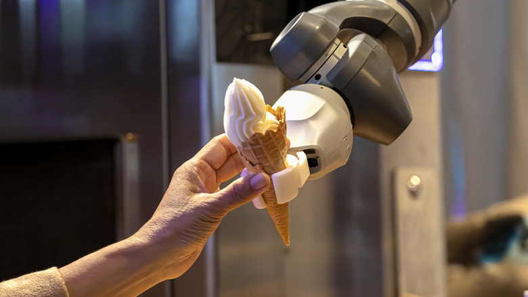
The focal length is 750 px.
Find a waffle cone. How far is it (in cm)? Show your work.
Pixel: (269, 163)
Endpoints: (267, 106), (284, 243)
Apparent size = sqrt((284 - 267)^2 + (243 - 106)^2) = 138 px
Real size: about 14.5 cm
Distance from the camera = focal length * real size / apparent size = 750 * 14.5 / 138 = 78.8 cm
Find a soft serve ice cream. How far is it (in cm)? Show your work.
Pixel: (258, 142)
Endpoints: (239, 79), (288, 245)
Apparent size = sqrt((288 - 239)^2 + (245 - 79)^2) = 173 px
Real size: about 17.9 cm
Distance from the camera = focal length * real size / apparent size = 750 * 17.9 / 173 = 77.6 cm
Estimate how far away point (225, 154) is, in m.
0.966
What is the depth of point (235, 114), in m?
0.773
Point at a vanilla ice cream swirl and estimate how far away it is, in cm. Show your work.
Pixel: (246, 112)
Endpoints: (238, 78), (248, 140)
Apparent size = sqrt((248 - 238)^2 + (140 - 78)^2) = 63 px
Real size: about 6.4 cm
Distance from the camera = focal length * real size / apparent size = 750 * 6.4 / 63 = 76.2 cm
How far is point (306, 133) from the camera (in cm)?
80.4
